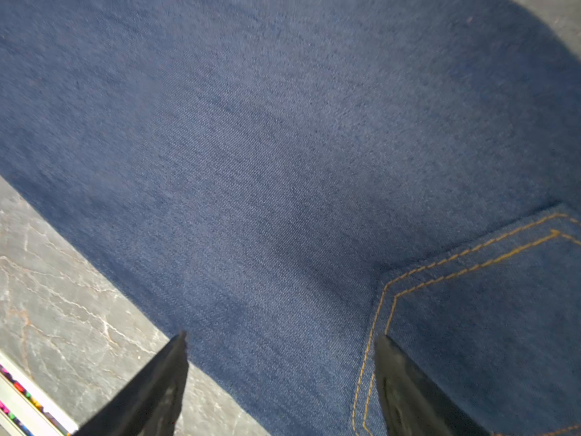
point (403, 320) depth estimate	14 cm
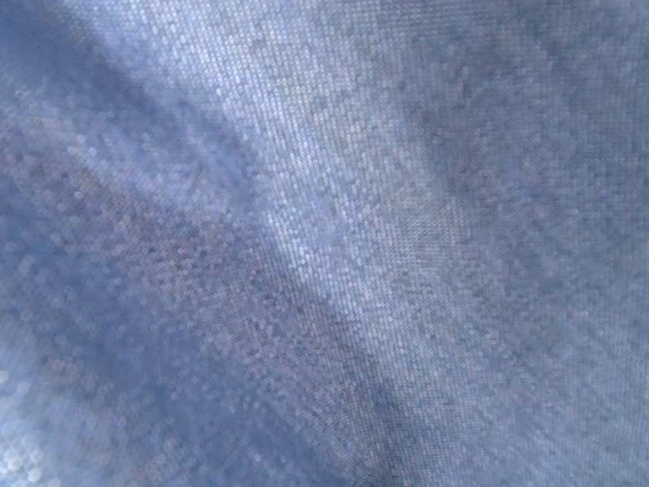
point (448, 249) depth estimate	10 cm
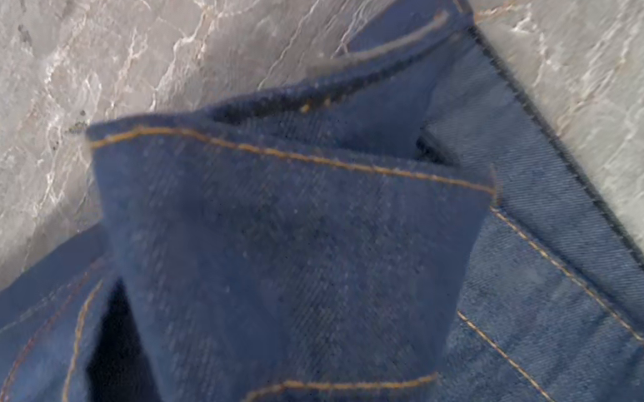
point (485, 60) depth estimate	21 cm
